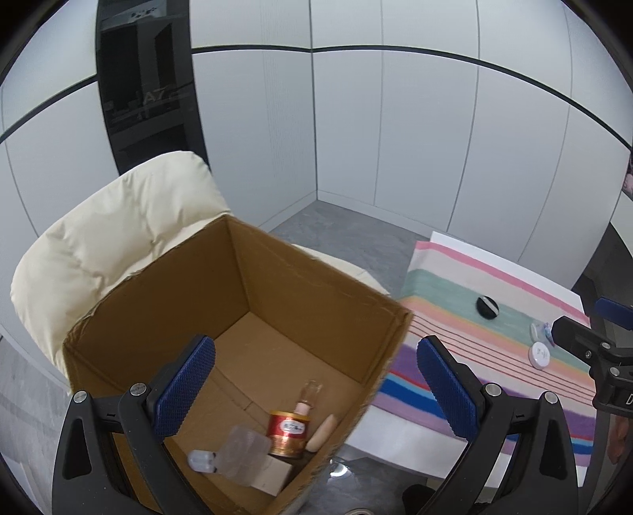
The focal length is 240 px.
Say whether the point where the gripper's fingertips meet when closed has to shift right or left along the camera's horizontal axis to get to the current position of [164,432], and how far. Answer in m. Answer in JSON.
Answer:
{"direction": "left", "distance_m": 0.050}

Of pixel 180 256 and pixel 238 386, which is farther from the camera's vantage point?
pixel 238 386

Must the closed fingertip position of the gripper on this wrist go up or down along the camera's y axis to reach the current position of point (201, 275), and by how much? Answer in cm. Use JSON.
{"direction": "up", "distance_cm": 2.4}

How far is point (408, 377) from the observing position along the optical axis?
1.045 ft

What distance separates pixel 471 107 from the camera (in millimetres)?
748

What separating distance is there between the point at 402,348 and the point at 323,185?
54.77 inches

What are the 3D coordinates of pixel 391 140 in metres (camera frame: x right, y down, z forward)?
(0.402, -0.667, 1.107)

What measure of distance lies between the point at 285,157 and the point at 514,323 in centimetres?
128.0

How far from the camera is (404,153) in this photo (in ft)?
3.649

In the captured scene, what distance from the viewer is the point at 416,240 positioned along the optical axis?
1309mm

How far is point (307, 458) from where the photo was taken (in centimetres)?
26.2

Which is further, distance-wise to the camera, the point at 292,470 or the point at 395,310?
the point at 292,470

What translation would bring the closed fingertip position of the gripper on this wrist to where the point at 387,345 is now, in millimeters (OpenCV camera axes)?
(80, 51, 118)

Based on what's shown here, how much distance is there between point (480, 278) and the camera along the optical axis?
460 mm

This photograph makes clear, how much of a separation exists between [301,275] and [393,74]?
1.178 m

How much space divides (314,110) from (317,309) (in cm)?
136.8

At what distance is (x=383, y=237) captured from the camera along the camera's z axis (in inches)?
52.47

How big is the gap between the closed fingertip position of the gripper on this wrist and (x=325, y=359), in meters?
0.280

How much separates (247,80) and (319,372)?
44.81 inches

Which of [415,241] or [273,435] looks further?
[415,241]

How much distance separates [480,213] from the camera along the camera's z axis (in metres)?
1.022

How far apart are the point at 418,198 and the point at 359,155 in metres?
0.414

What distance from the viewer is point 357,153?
1276 millimetres

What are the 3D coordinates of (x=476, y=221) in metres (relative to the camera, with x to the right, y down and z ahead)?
(0.855, -0.241, 1.062)

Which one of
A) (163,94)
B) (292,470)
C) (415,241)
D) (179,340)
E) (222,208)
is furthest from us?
(415,241)

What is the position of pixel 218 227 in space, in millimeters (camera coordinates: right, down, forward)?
(-133, -56, 317)

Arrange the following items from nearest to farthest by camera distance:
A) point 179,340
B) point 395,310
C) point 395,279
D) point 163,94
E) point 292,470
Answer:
point 395,310 < point 292,470 < point 179,340 < point 163,94 < point 395,279
